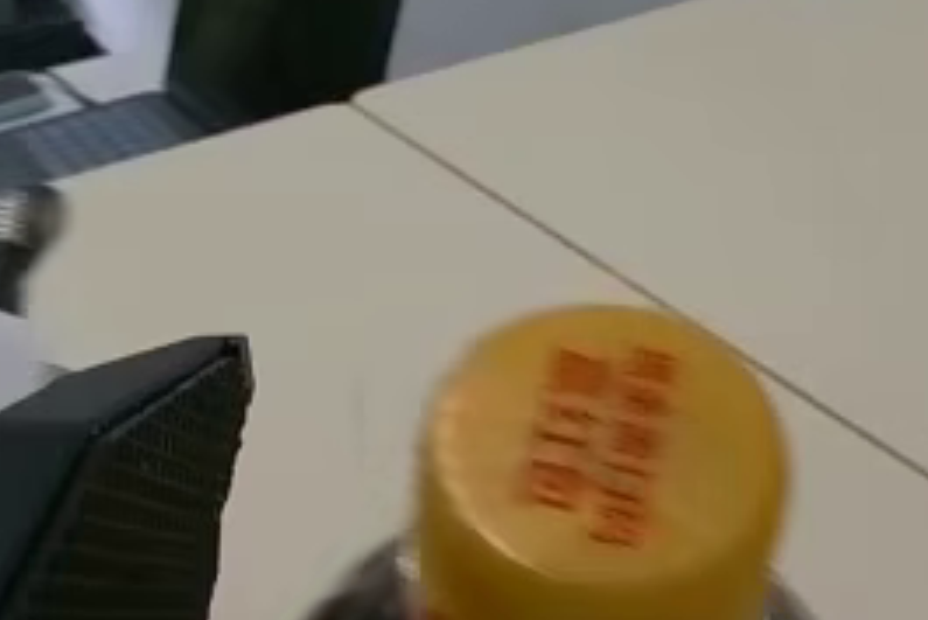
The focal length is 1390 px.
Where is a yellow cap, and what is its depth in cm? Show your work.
Position in the image: (600, 467)
Edges: (420, 507), (775, 540)
Apparent span = sqrt((775 - 420)^2 + (540 - 507)^2) = 357 px
True span ≈ 2.5 cm
Depth = focal length * true span / apparent span = 1390 * 2.5 / 357 = 9.7 cm
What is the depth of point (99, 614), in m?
0.075
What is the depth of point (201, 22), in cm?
94.9
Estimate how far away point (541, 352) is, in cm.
10.1
